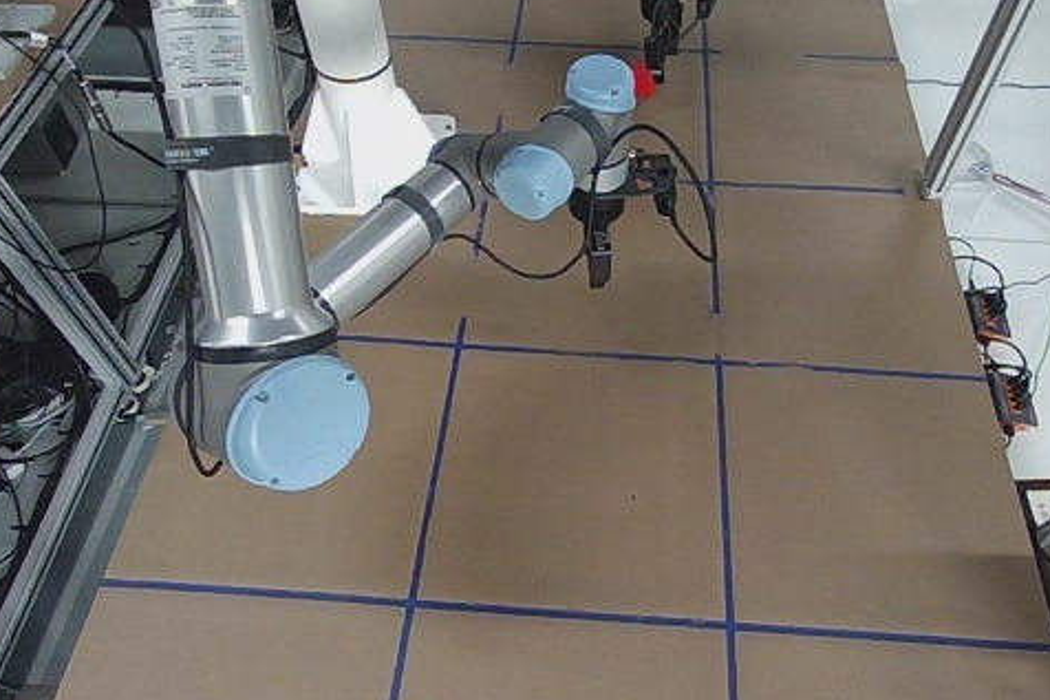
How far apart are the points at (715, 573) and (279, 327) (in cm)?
65.0
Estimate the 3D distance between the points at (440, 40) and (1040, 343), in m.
1.290
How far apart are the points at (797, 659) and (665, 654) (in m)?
0.160
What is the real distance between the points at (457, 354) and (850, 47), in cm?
110.3
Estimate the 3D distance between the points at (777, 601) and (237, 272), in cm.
74.9
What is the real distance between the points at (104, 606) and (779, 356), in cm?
98.4
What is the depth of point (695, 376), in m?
1.223
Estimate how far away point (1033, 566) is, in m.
1.055
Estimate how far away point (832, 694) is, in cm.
95.9
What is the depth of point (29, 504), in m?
1.889
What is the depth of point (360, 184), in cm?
138.8
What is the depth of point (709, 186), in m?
1.461
